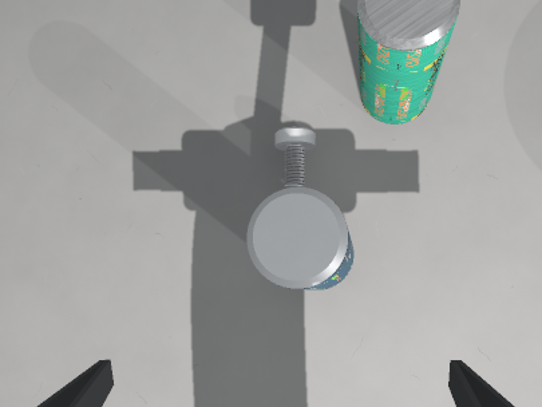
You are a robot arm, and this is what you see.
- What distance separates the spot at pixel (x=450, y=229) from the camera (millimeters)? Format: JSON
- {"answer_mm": 390}
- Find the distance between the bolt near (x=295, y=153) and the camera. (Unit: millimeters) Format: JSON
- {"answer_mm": 398}
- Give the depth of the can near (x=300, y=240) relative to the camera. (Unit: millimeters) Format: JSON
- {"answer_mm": 273}
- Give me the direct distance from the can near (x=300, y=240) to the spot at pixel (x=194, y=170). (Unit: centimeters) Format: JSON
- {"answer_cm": 18.2}
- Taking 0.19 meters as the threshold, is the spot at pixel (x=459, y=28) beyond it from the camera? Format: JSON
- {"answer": true}
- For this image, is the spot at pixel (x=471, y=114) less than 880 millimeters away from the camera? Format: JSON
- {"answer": true}
